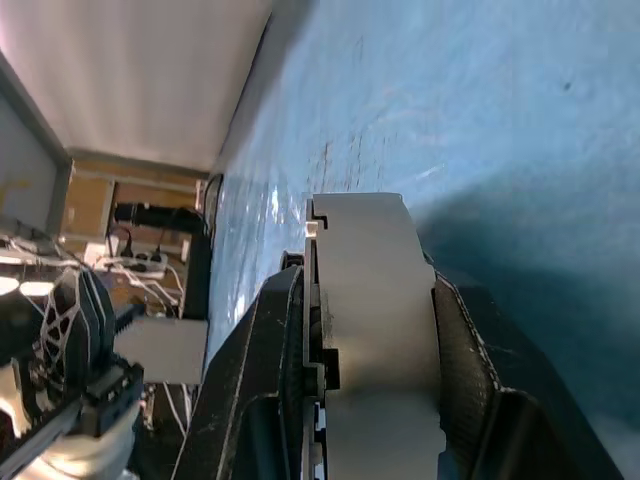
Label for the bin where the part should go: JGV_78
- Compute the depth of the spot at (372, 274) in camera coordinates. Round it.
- 8cm.
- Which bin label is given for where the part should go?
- The part should go in the bin labelled JGV_78.
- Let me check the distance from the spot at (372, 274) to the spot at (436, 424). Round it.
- 3cm.
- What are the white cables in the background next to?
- The white cables are next to a black cylindrical object.
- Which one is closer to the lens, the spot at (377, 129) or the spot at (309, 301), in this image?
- The spot at (309, 301).
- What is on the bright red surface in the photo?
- There is no bright red surface; the large surface in view is blue.
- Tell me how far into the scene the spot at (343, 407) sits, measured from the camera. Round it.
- 7cm.
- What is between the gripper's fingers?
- A flat grey metal-looking part
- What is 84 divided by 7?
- 12
